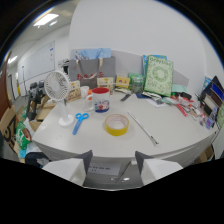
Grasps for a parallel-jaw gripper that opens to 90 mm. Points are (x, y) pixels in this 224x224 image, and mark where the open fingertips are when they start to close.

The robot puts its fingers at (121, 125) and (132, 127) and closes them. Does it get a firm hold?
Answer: Yes

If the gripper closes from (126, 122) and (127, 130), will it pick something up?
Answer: No

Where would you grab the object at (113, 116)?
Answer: [[102, 124], [110, 125]]

